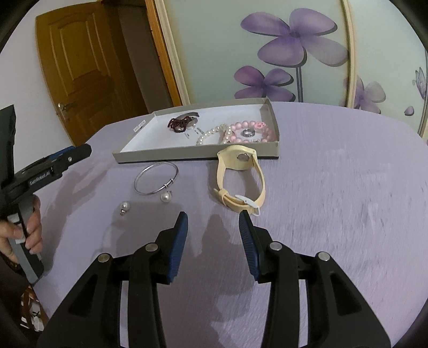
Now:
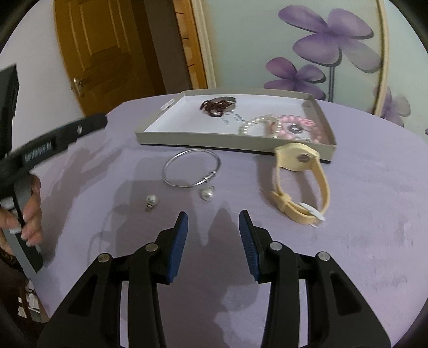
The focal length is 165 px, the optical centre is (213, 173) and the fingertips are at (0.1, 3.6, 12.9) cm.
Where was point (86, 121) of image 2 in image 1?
[75, 151]
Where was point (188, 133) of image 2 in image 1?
[155, 149]
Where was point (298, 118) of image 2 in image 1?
[251, 123]
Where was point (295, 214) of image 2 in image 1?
[233, 205]
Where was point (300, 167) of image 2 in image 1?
[244, 166]
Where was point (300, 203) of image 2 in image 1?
[236, 196]
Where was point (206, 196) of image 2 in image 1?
[164, 199]
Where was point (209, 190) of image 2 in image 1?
[166, 194]
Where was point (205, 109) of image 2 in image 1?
[171, 126]
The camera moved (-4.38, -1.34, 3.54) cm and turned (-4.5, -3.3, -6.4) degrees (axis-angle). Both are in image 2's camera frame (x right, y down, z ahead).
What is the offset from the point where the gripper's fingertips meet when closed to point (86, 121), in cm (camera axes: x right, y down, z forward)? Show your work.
In image 1: (75, 151)
Lens distortion: too large to triangulate
Estimated depth ~ 11.8 cm
Right of the camera ~ -12.3 cm
Down from the camera ~ -5.0 cm
From the fingertips = (right, down, depth) - fingertips = (-12.3, -5.0, 11.8) - (0.1, 3.6, 12.9) = (-12.4, -8.6, -1.1) cm
Between the fingers? no
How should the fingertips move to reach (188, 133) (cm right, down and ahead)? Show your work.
In image 1: (155, 149)
Lens distortion: too large to triangulate
Estimated depth ~ 21.3 cm
Right of the camera ~ -3.3 cm
Down from the camera ~ -5.4 cm
From the fingertips = (right, down, depth) - fingertips = (-3.3, -5.4, 21.3) - (0.1, 3.6, 12.9) = (-3.4, -9.0, 8.4) cm
Between the fingers? no
